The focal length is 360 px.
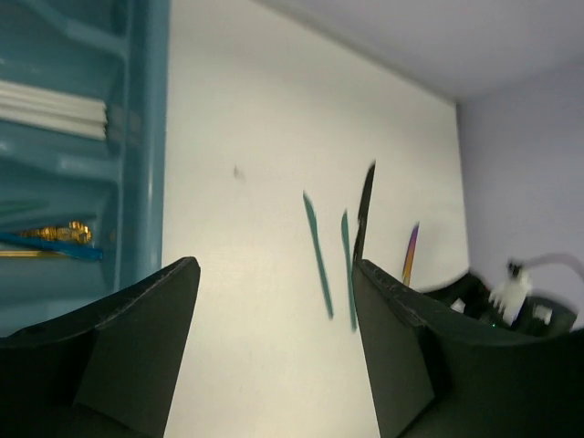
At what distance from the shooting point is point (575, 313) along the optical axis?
1.371 feet

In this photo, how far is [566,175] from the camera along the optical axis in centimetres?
72.5

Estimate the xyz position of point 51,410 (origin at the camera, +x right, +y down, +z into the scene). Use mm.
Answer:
(-42, 33, 62)

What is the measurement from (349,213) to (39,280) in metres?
0.42

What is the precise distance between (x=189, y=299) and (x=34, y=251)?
24.5 centimetres

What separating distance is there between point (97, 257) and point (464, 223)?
766 millimetres

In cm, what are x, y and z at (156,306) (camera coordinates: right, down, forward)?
(-3.9, 2.4, 10.5)

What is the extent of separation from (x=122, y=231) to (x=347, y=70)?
0.48m

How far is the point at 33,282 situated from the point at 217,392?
8.82 inches

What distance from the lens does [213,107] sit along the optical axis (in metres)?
0.44

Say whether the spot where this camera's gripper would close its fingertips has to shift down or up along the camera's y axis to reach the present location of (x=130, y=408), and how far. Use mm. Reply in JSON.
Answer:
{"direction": "down", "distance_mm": 29}

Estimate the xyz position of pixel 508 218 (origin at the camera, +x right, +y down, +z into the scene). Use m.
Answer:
(0.502, -0.014, 0.805)

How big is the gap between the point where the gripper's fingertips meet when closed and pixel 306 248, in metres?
0.36

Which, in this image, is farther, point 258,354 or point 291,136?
point 291,136

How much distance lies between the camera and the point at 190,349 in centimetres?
39.2

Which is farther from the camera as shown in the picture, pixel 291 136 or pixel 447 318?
pixel 291 136

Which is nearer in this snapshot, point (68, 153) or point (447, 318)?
point (447, 318)

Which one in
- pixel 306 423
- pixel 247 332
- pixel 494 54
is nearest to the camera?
pixel 247 332

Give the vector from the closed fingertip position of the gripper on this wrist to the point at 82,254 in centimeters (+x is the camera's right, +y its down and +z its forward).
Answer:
(-18.2, 1.0, 17.3)

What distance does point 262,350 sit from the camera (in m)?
0.45

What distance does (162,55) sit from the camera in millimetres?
309

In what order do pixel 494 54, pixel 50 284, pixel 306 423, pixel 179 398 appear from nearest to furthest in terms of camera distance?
pixel 50 284 → pixel 179 398 → pixel 306 423 → pixel 494 54

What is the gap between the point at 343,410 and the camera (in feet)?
1.72

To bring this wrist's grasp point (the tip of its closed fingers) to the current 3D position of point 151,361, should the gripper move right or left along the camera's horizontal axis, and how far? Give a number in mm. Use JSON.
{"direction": "left", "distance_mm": 34}

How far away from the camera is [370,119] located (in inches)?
25.28

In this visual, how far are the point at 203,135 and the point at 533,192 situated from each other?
28.46 inches

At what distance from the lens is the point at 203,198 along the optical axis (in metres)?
0.42
